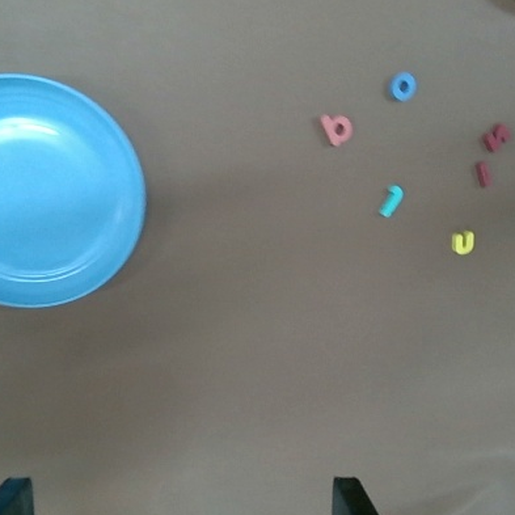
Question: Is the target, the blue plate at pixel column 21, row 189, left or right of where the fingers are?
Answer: Left

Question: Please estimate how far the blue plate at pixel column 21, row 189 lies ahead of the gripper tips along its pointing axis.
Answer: Roughly 0.294m

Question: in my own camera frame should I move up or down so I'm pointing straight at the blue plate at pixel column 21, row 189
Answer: Up

